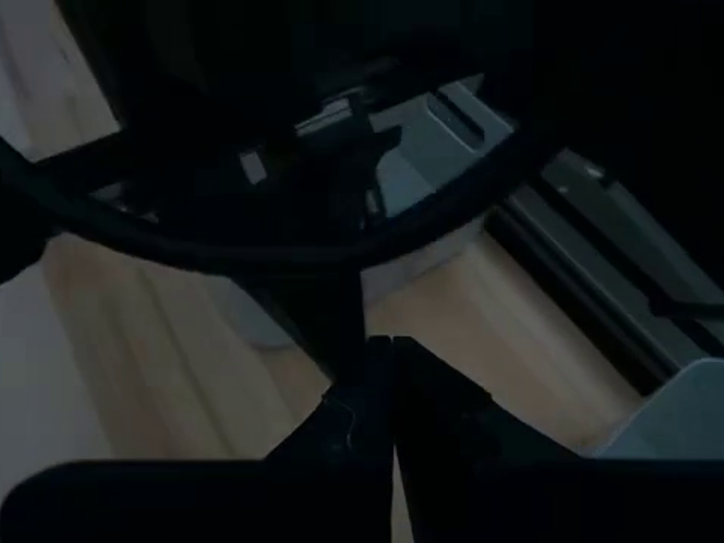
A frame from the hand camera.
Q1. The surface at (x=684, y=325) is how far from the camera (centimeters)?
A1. About 141.7 centimeters

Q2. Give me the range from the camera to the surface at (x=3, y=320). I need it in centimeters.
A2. About 26.4 centimeters

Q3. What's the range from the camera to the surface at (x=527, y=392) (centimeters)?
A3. About 28.8 centimeters

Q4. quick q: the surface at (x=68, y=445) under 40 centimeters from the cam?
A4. Yes

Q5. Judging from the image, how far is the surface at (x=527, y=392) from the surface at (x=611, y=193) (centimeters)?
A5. About 162.5 centimeters

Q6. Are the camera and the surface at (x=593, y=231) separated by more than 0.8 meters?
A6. Yes

